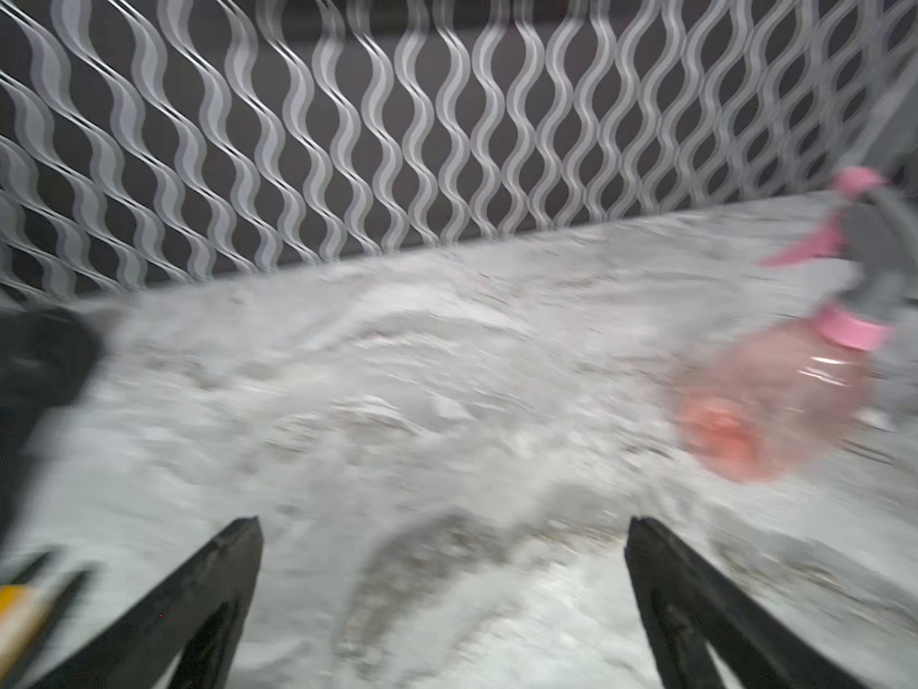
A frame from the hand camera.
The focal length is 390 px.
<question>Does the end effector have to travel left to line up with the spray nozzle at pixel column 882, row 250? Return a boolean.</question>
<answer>false</answer>
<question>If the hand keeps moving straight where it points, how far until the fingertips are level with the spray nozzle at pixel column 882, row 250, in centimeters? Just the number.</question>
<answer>13.5</answer>
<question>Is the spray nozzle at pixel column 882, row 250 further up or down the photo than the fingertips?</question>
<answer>up</answer>
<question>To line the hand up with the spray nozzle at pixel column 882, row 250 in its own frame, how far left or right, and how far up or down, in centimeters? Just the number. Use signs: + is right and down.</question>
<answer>[23.0, -2.9]</answer>
